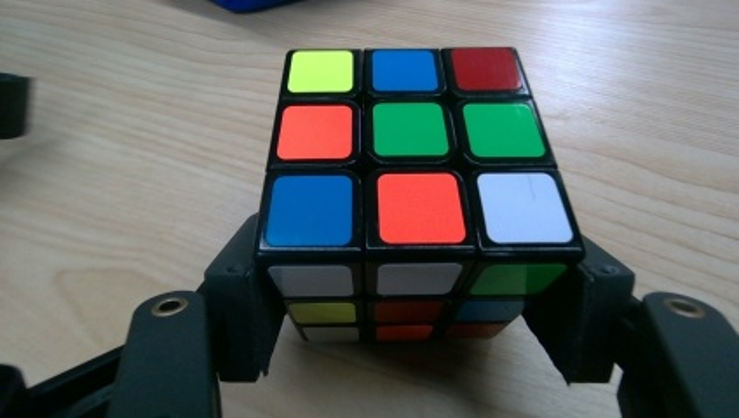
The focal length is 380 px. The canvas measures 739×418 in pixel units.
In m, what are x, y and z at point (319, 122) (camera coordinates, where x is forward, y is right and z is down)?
(0.076, -0.010, -0.018)

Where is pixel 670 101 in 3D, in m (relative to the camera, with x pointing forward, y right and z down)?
(0.158, 0.127, -0.046)

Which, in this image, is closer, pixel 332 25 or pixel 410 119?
pixel 410 119

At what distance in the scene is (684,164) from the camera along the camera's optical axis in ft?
0.460

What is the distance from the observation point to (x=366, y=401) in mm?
102

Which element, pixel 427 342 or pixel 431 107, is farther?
pixel 427 342

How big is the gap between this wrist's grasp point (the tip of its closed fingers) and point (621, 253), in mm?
74

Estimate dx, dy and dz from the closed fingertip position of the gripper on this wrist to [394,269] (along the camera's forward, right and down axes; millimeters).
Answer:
(-48, -4, 2)

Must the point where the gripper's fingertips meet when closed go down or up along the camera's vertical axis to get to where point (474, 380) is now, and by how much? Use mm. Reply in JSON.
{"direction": "down", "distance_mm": 39}

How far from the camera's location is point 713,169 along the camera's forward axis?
0.139 meters

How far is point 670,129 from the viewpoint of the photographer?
5.90 inches

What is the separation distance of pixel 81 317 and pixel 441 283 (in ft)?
0.377

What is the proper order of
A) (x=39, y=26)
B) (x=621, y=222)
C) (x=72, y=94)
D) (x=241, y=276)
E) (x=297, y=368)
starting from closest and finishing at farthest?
(x=241, y=276) → (x=297, y=368) → (x=621, y=222) → (x=72, y=94) → (x=39, y=26)

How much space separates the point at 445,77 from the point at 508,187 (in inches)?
1.17

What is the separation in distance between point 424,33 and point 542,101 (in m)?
0.068

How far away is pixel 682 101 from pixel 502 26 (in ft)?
0.279

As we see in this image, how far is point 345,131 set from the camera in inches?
2.94

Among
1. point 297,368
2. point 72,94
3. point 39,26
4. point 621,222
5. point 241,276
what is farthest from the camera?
point 39,26

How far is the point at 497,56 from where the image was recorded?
0.279 ft

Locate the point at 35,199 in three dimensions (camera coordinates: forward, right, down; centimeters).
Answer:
(14.1, -12.5, -0.4)

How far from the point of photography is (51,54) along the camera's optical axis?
187mm

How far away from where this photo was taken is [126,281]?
123 millimetres

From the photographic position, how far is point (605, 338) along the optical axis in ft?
0.219

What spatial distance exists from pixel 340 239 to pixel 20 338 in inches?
4.63

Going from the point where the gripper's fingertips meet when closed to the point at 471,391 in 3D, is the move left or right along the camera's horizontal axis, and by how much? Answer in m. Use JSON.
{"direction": "right", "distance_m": 0.019}

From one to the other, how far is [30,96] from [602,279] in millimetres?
192
